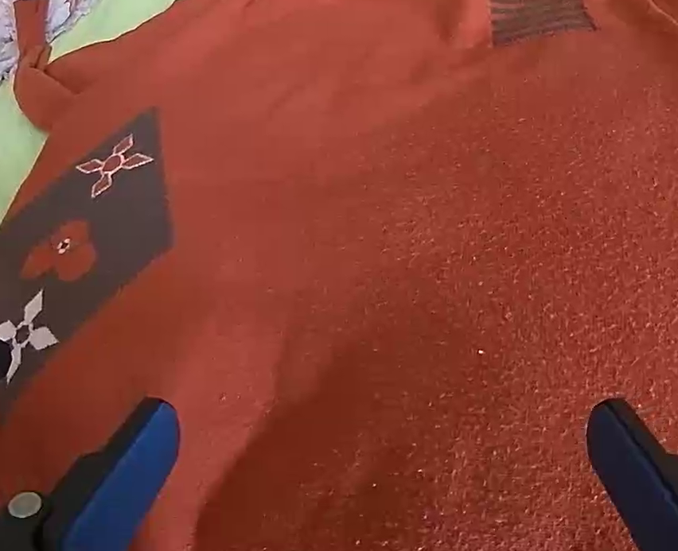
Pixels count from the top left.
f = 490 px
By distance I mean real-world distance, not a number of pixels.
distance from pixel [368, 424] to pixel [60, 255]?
around 0.224 metres
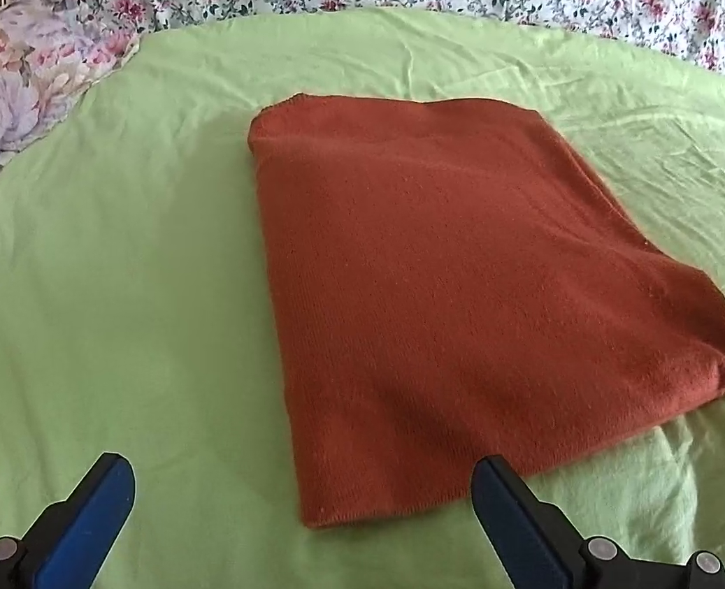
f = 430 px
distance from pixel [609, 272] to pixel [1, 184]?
around 0.557 metres
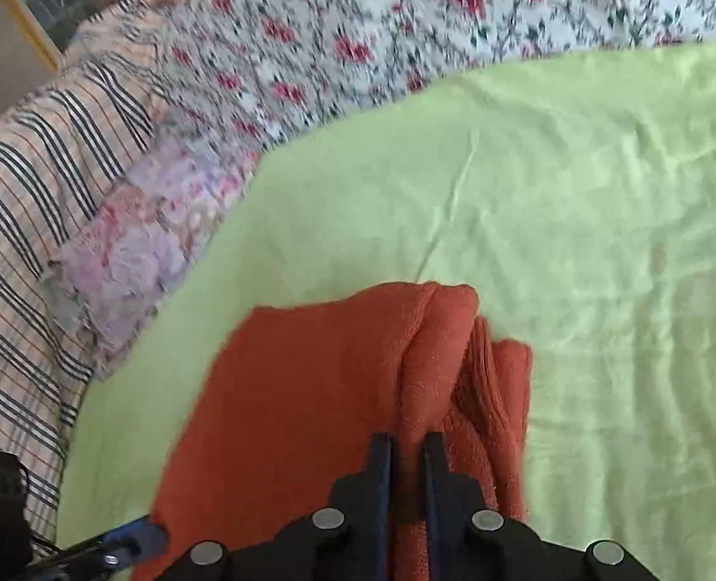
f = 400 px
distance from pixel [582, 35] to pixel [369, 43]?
around 0.231 metres
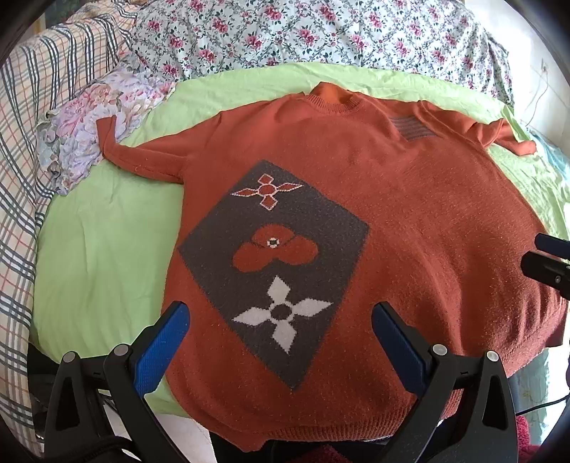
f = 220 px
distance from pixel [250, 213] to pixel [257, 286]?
around 0.078 metres
